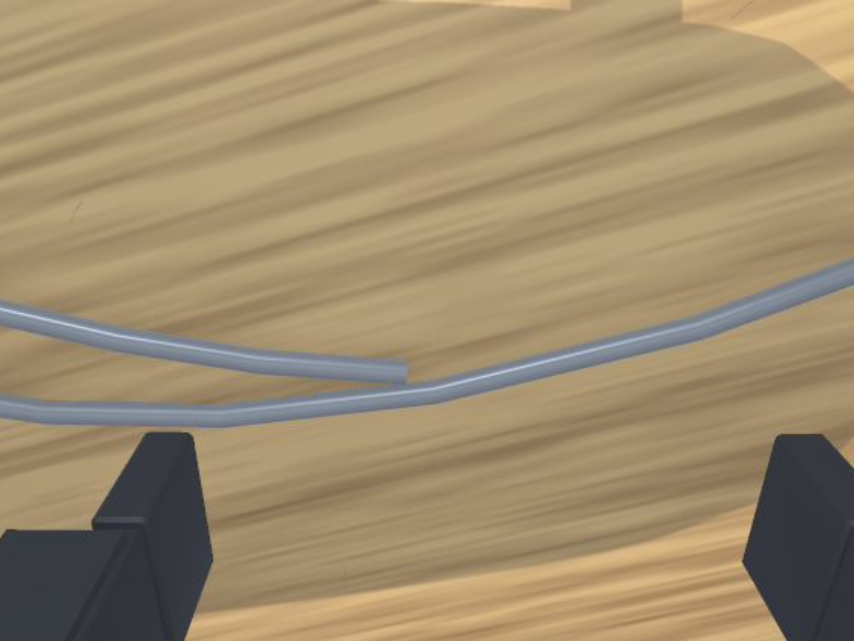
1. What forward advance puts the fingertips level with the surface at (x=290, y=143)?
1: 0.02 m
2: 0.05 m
2
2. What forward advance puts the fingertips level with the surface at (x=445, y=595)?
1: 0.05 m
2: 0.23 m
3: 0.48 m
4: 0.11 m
1
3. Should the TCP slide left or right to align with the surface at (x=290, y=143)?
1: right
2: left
2
